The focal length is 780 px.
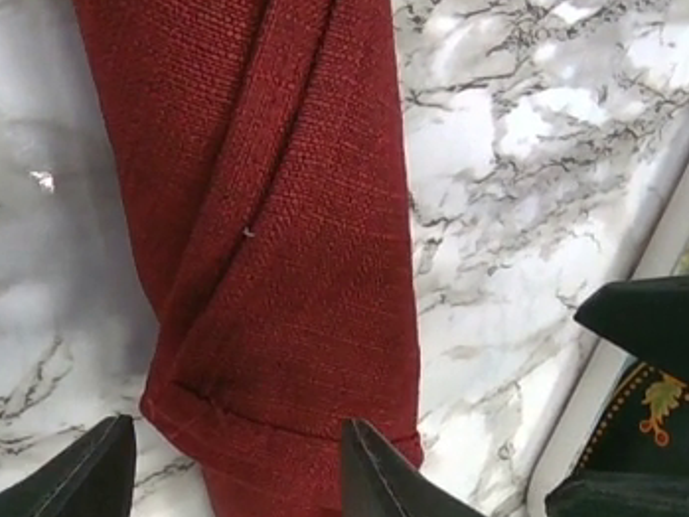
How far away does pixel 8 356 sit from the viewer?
162 millimetres

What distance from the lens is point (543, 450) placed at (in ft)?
1.188

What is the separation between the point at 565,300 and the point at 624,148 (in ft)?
0.202

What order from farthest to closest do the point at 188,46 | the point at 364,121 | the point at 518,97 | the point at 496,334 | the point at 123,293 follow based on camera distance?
1. the point at 496,334
2. the point at 518,97
3. the point at 123,293
4. the point at 364,121
5. the point at 188,46

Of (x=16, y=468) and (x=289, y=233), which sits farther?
(x=16, y=468)

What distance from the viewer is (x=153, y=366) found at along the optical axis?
6.33 inches

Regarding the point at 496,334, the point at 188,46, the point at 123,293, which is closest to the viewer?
the point at 188,46

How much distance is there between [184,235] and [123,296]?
39 millimetres

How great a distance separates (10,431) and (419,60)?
141 mm

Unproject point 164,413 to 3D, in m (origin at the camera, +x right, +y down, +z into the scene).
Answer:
(-0.038, 0.033, 0.160)

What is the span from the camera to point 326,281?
16.0cm

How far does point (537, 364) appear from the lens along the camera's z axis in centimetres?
32.4

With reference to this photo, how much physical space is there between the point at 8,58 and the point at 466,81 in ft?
0.431

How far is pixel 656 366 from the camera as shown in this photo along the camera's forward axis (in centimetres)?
20.3

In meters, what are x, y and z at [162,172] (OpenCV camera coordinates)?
(-0.033, -0.016, 0.140)

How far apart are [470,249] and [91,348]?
0.443ft

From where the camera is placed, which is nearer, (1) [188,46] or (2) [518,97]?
(1) [188,46]

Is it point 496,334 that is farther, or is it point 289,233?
point 496,334

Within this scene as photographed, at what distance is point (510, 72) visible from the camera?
242 millimetres

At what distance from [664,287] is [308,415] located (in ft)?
0.292

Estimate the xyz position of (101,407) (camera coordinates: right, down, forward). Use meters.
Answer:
(-0.060, 0.036, 0.183)

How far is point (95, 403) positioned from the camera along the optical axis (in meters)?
0.182

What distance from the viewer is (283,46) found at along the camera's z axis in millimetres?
137
